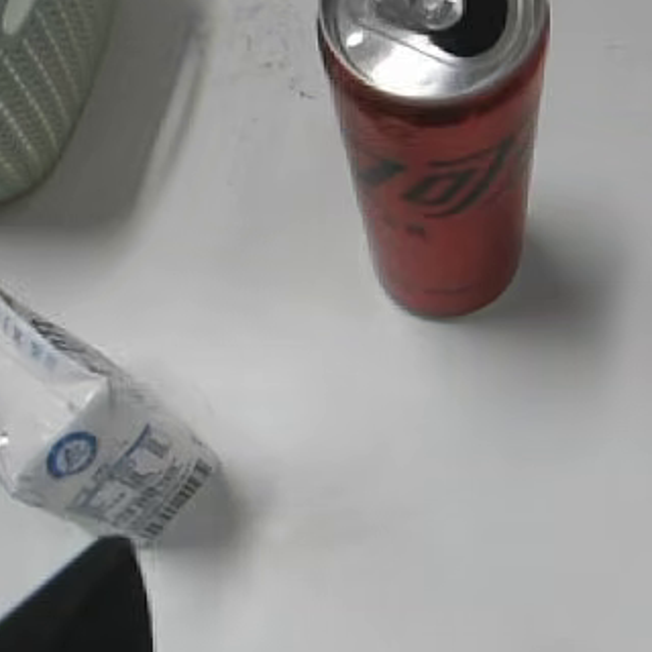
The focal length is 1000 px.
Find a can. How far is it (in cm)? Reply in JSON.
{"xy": [435, 39], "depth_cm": 23.2}
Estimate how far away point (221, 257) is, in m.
0.371
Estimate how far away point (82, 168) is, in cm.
38.3
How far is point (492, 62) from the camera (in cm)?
23.0
